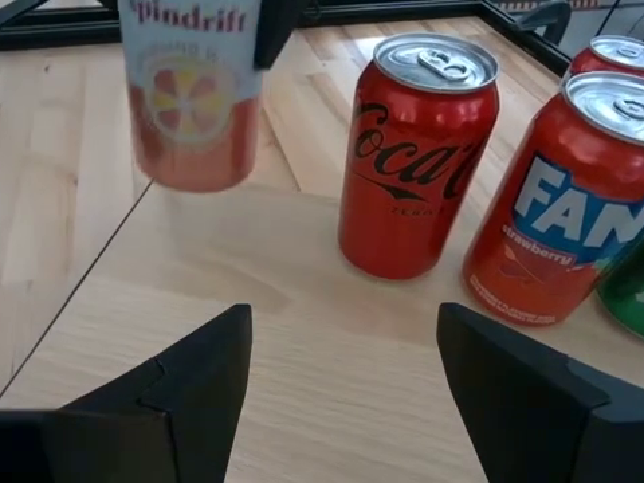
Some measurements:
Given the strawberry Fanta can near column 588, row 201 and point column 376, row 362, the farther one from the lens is point column 376, row 362.
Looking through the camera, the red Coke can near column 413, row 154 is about 0.19 m away.
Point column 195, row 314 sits 0.24 m from the camera.
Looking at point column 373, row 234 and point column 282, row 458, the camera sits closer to point column 282, row 458.
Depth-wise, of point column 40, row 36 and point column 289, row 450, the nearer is point column 289, row 450.
